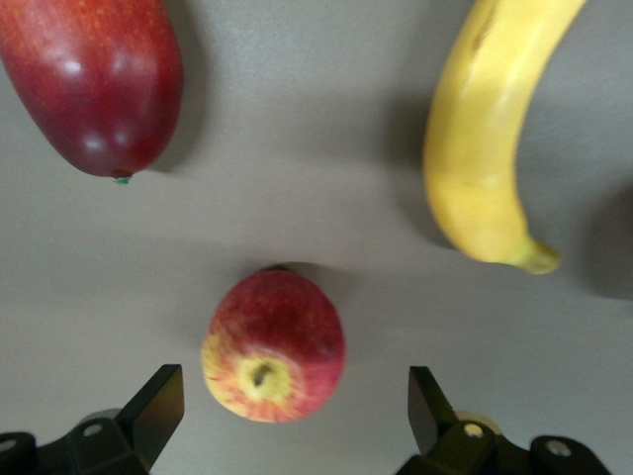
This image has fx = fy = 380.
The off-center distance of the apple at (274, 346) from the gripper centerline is 0.009 m to the left.
